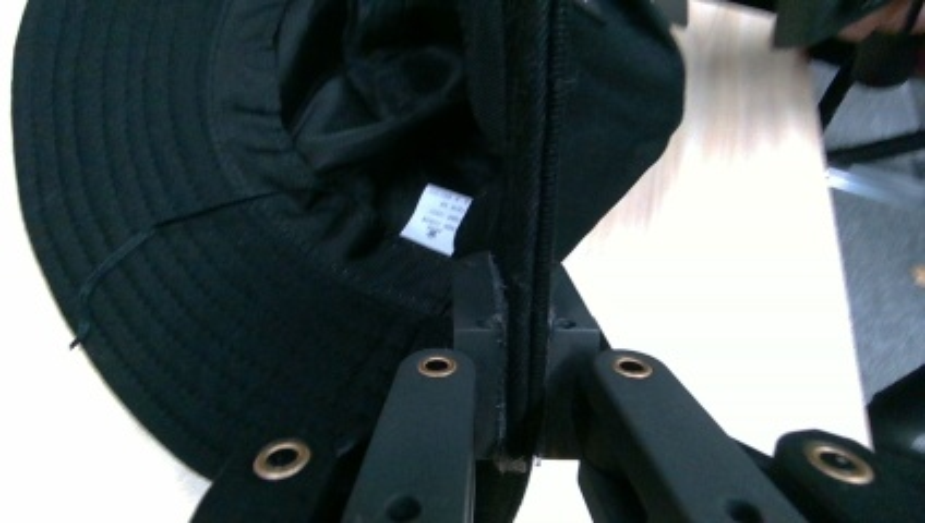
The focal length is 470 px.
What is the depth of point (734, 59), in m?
0.264
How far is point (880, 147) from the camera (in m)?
1.052
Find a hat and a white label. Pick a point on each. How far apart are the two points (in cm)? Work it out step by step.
Hat: pixel (219, 219), depth ≈ 17.6 cm
White label: pixel (435, 219), depth ≈ 18.7 cm
Offset across the image ≈ 8.0 cm
Depth offset = 18.7 − 17.6 = 1.1 cm
Total distance = √(offset across the image² + depth offset²) = √(8.0² + 1.1²) = 8.1 cm
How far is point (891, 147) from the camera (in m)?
1.041
